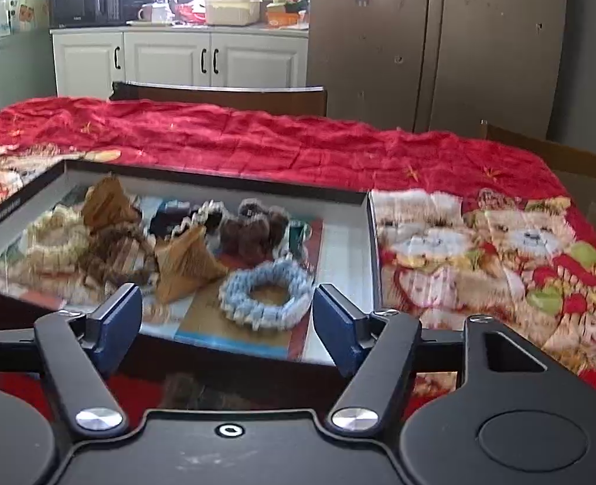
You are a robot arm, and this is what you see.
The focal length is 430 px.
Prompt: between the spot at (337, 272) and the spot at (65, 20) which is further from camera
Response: The spot at (65, 20).

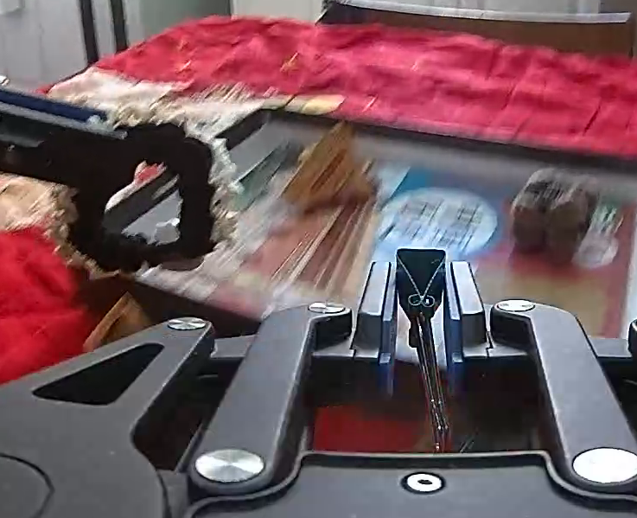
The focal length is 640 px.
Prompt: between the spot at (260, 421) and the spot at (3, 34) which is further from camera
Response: The spot at (3, 34).

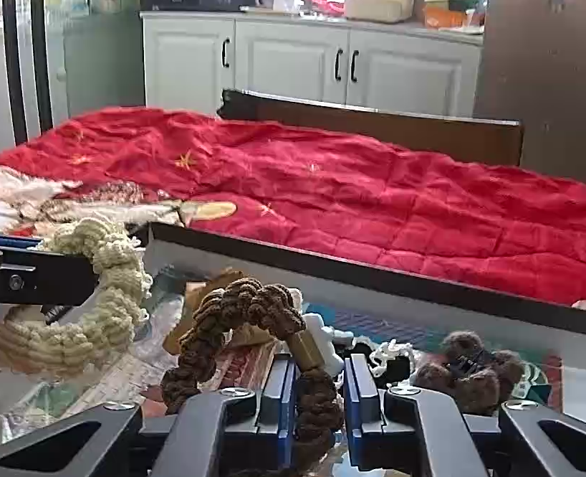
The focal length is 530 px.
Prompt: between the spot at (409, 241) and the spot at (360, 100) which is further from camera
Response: The spot at (360, 100).

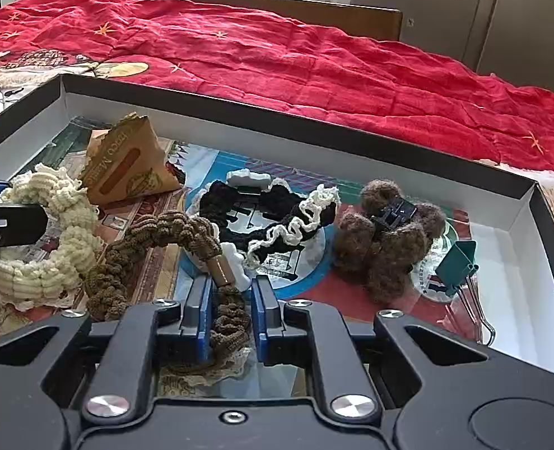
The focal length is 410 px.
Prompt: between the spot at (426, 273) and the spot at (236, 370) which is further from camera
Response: The spot at (426, 273).

